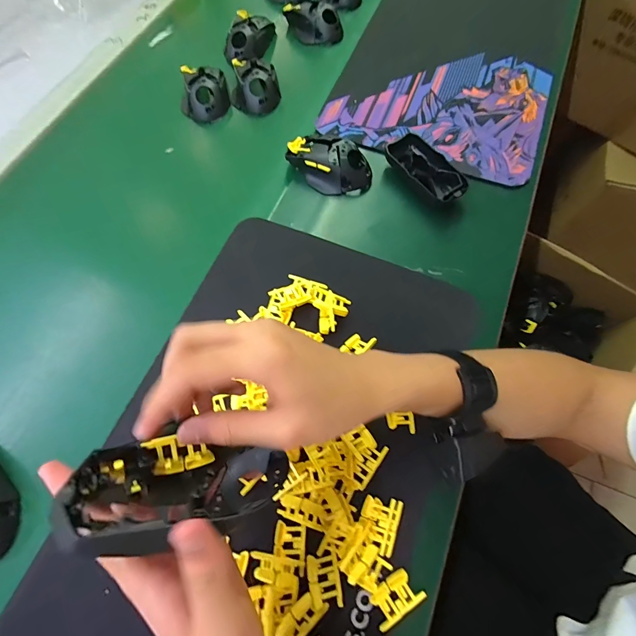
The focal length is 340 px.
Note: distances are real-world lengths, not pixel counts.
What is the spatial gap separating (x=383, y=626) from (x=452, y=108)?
605mm

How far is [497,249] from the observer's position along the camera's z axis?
0.399 metres

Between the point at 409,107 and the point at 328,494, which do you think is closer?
the point at 328,494

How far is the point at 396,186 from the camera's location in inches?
17.52

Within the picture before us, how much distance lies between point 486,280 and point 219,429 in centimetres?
33.2

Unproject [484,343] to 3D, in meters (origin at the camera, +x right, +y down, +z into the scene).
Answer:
(0.178, 0.027, 0.361)

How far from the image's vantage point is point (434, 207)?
42.3 cm

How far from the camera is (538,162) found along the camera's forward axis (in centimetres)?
44.1

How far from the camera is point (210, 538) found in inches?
6.40

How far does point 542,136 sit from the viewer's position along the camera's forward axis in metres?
0.458

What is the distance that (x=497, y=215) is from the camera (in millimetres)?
413

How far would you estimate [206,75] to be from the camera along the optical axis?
49.9 cm

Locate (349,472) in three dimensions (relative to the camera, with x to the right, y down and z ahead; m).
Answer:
(0.029, 0.139, 0.304)

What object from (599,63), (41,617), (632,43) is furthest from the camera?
(599,63)

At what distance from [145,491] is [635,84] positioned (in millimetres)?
1141

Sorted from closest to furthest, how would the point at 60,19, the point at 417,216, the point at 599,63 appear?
the point at 417,216 → the point at 60,19 → the point at 599,63

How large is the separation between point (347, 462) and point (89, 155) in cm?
69.3

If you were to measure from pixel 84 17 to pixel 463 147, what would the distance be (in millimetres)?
739

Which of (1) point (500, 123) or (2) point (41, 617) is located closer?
(2) point (41, 617)

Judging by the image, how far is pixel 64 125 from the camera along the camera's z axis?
57.4 centimetres

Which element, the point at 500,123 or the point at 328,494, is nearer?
the point at 328,494

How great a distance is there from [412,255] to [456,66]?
330 mm

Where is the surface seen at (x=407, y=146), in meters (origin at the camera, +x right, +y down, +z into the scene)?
(0.118, -0.225, 0.444)
